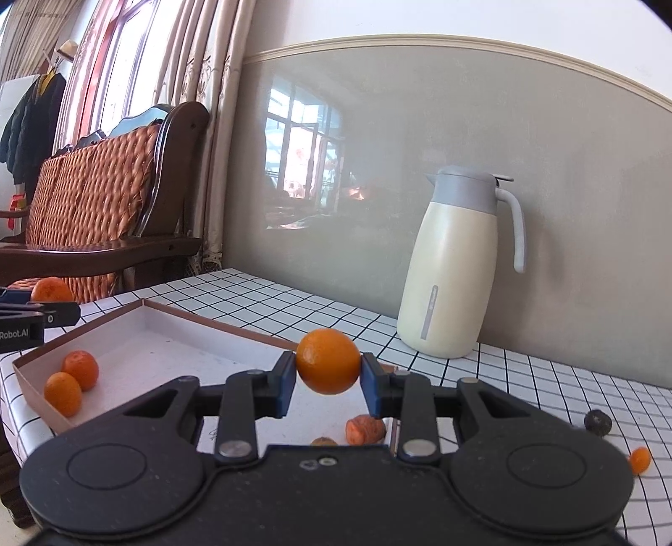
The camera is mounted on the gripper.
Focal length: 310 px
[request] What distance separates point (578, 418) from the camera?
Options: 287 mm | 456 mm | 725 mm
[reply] 287 mm
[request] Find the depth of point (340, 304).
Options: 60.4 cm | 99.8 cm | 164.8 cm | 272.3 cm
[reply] 60.4 cm
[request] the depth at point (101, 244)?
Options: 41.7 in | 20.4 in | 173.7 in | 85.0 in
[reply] 20.4 in
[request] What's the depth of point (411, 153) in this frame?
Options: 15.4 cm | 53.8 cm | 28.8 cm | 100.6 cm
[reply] 53.8 cm
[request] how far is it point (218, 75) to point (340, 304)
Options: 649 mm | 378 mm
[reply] 649 mm
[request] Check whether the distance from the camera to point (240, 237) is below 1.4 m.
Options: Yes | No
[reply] Yes
